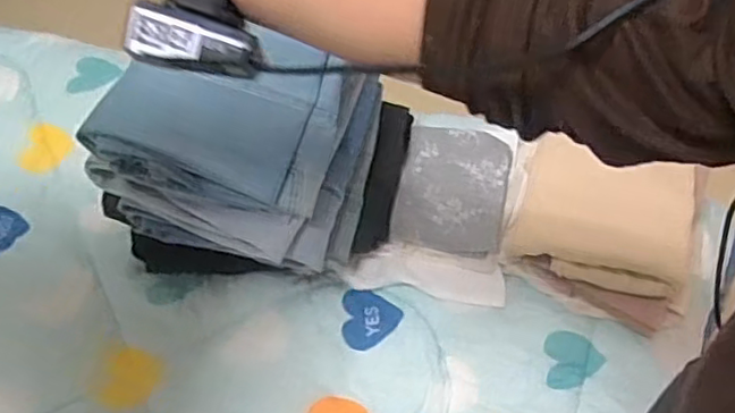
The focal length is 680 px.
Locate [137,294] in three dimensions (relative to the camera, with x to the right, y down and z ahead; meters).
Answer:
(-0.313, 0.121, 0.992)

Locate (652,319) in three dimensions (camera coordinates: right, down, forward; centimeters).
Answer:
(38.5, 15.3, 87.6)

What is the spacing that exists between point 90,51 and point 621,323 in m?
0.970

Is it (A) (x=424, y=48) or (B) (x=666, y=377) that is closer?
(A) (x=424, y=48)

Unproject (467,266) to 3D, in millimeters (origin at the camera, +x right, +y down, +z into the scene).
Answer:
(141, 82, 929)

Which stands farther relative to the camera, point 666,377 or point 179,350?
point 179,350

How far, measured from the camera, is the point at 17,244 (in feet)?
3.424

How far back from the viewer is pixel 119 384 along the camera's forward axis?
93.6 cm

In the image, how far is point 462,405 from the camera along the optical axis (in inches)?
33.79

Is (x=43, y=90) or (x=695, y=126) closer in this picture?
(x=695, y=126)

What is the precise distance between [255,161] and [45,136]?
0.493m

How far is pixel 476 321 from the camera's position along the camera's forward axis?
905mm

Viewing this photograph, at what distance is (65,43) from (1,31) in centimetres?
12.1

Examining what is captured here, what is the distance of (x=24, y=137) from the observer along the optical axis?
3.674 feet

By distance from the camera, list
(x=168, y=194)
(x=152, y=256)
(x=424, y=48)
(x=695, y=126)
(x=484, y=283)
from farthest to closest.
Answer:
(x=152, y=256), (x=484, y=283), (x=168, y=194), (x=424, y=48), (x=695, y=126)

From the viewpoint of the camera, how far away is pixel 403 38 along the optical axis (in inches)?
13.29

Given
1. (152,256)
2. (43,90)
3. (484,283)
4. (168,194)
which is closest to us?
(168,194)

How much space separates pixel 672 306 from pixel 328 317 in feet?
1.536

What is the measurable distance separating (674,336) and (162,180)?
675 mm

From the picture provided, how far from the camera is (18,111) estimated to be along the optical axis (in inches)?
45.87

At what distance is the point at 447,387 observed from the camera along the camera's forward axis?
87.3cm

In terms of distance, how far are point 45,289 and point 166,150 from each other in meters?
0.379

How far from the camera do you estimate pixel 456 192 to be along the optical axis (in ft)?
3.153
